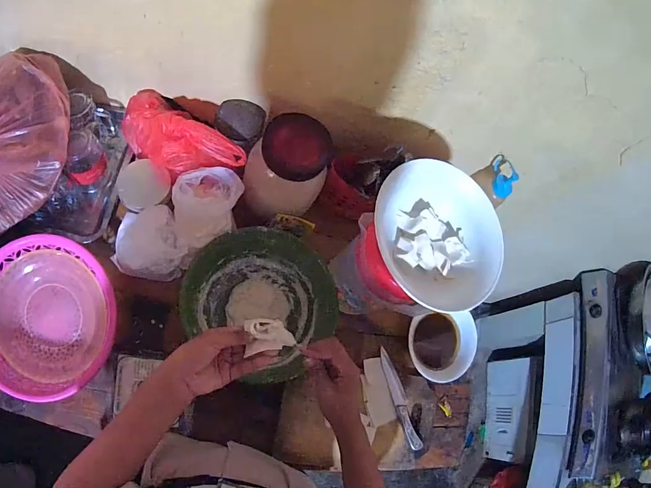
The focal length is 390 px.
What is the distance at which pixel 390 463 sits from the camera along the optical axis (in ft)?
2.00

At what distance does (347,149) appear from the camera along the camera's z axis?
0.65 metres

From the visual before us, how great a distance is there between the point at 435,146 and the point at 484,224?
25.3cm

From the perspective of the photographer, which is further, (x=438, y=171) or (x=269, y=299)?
(x=269, y=299)

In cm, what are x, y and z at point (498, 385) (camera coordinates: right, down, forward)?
(80.9, 62.2, 153.5)

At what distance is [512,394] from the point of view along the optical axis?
1464mm

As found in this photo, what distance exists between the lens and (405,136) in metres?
0.67

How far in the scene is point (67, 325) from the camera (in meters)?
0.52

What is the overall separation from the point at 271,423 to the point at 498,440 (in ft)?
4.54

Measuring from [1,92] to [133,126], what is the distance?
0.24 meters

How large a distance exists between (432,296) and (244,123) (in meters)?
0.39

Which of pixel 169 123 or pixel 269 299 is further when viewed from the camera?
pixel 269 299

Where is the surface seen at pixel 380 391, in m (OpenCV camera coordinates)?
(0.106, 0.260, 0.649)

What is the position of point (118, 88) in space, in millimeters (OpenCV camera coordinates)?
(-367, -291, 587)

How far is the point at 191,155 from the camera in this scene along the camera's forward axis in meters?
0.53

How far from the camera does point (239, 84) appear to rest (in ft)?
1.94

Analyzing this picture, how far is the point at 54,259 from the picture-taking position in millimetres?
507

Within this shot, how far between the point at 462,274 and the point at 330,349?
194 mm

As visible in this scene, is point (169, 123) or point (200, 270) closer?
point (169, 123)

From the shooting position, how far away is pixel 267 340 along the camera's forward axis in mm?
409

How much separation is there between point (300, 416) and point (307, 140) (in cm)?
43.0
